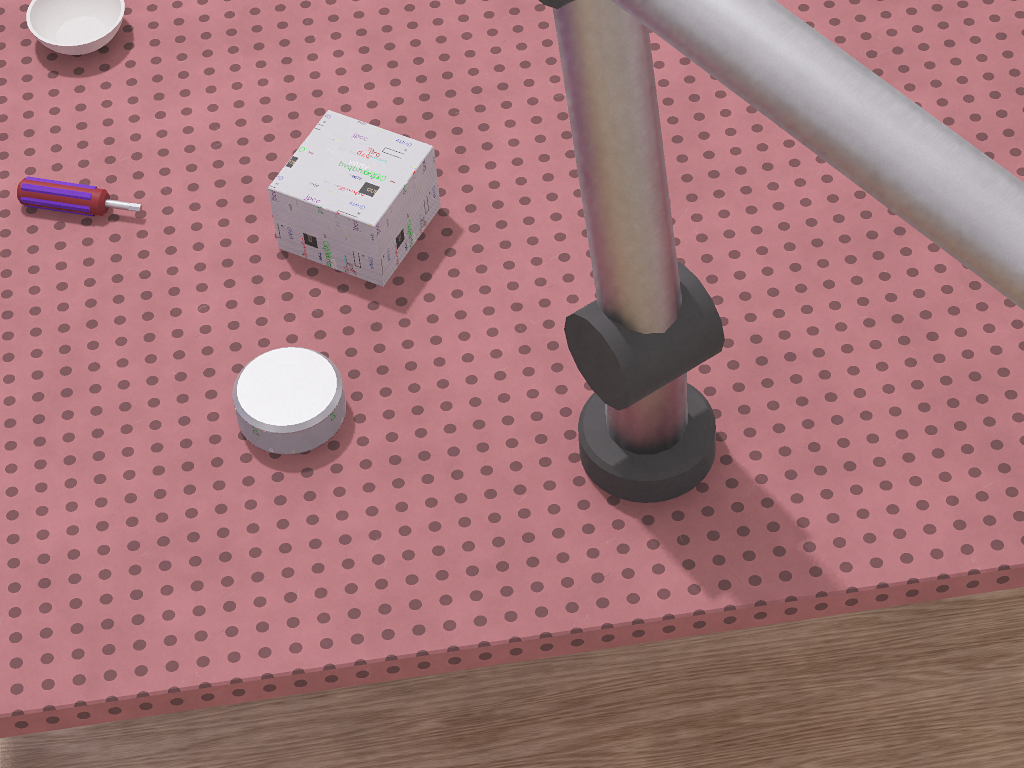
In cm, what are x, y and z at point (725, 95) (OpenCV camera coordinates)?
(18.1, -24.5, 229.6)

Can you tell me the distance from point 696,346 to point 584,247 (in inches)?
11.24

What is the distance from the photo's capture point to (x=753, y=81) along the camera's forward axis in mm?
1633

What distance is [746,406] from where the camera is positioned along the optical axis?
2084 mm

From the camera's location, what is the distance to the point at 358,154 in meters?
2.175

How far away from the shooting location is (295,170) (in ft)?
7.112

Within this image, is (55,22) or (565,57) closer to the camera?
(565,57)

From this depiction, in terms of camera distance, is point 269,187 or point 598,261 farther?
point 269,187

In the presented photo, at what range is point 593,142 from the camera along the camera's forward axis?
5.889 ft

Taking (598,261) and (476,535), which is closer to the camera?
(598,261)

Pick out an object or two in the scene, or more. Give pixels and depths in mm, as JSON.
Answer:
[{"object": "bowl", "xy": [75, 23], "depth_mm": 2392}, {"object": "box", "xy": [355, 197], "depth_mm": 2145}]

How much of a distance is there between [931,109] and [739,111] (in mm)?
161

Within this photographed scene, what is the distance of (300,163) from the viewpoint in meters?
2.172

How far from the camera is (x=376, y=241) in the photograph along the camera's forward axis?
213.9 centimetres

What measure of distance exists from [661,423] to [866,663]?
1.000m

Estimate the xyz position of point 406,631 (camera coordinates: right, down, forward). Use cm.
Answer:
(-7.7, 18.0, 197.1)

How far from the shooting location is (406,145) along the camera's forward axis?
7.147ft

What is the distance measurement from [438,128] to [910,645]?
0.945m
